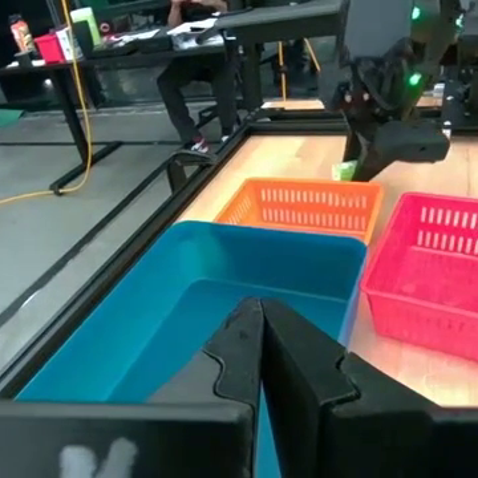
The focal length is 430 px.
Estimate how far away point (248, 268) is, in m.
0.42
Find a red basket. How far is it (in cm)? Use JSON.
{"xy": [453, 278], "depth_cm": 38.9}
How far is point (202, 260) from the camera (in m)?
0.44
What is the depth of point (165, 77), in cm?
271.5
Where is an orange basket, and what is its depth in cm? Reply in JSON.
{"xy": [320, 206], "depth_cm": 48.1}
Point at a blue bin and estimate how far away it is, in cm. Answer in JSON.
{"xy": [211, 264], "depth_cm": 43.6}
